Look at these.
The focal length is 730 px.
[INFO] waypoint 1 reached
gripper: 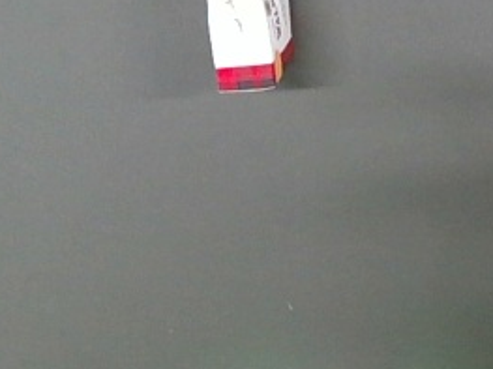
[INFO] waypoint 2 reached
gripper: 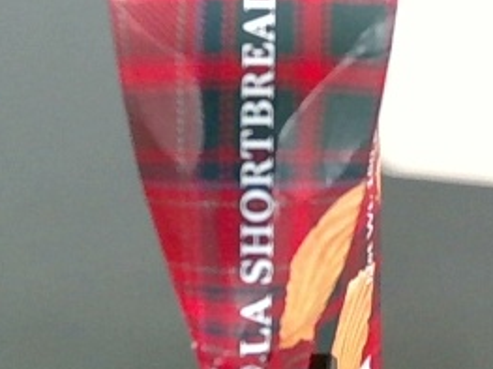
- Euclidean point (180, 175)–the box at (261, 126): 12 mm.
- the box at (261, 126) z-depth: 92 mm.
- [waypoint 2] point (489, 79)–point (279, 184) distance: 443 mm.
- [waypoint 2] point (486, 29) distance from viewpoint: 486 mm.
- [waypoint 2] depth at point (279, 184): 94 mm.
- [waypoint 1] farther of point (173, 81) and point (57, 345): Point (57, 345).
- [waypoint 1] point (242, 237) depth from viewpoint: 678 mm.
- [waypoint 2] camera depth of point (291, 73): 91 mm.
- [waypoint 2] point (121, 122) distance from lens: 490 mm.
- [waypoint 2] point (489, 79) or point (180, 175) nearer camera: Point (180, 175).
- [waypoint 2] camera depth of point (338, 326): 156 mm.
